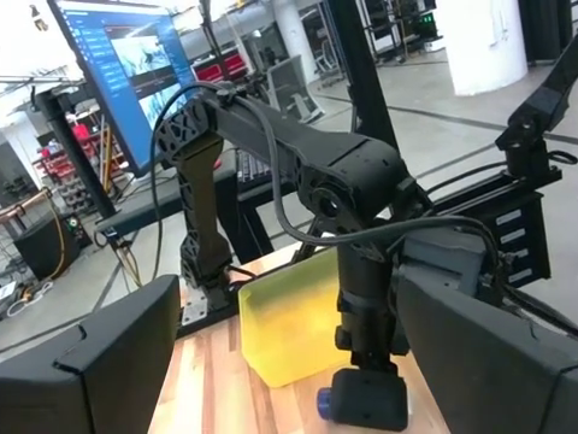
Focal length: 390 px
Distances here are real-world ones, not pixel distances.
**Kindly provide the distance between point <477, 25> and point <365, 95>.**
My estimate is 158 inches.

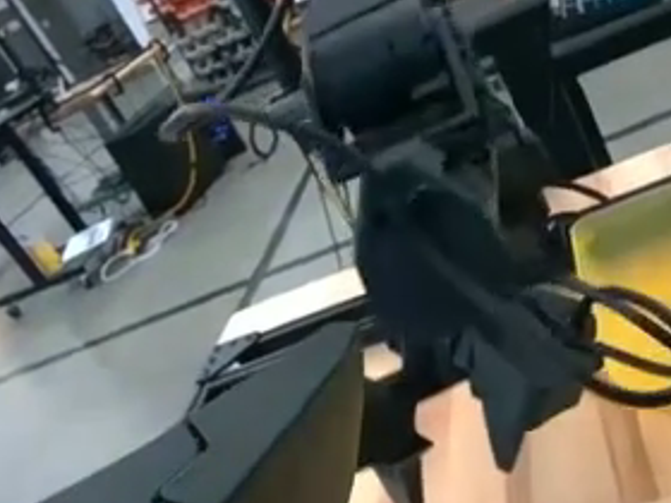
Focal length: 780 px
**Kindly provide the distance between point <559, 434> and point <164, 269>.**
My estimate is 152 inches.

